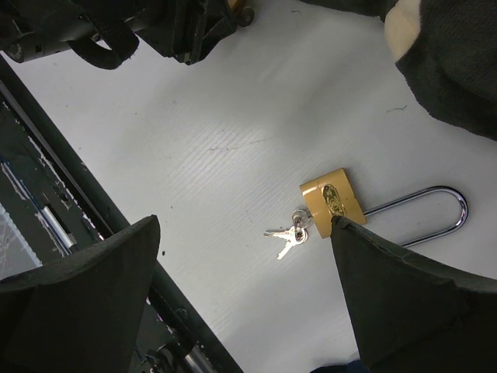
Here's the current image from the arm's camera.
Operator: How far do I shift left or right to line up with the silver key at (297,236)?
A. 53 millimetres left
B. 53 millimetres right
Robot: B
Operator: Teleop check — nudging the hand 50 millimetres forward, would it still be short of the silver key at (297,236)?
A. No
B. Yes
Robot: B
